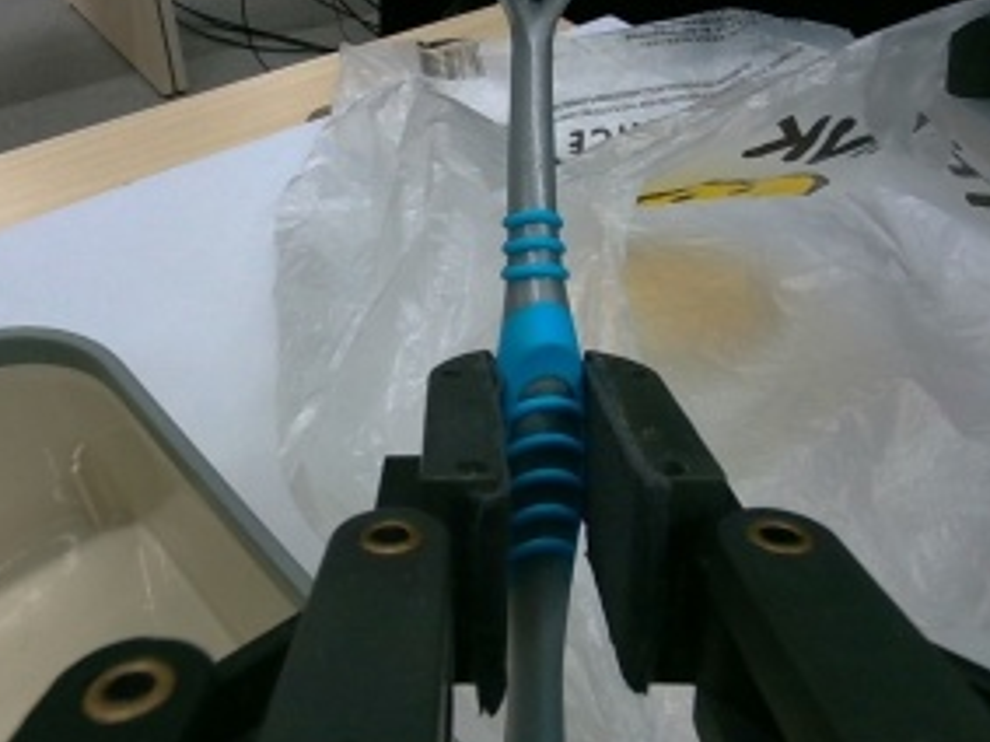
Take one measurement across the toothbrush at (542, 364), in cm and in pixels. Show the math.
True size ≈ 1.2 cm
Edges: (498, 364), (582, 364)
Apparent size = 582 − 498 = 84 px
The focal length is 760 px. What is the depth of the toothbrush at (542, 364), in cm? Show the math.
Distance from the camera = focal length × true size / apparent size = 760 × 1.2 / 84 = 10.9 cm
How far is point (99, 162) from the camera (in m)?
0.447
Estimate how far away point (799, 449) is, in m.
0.324
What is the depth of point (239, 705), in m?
0.063
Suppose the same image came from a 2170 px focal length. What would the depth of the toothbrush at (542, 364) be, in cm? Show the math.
Distance from the camera = focal length × true size / apparent size = 2170 × 1.2 / 84 = 31.0 cm
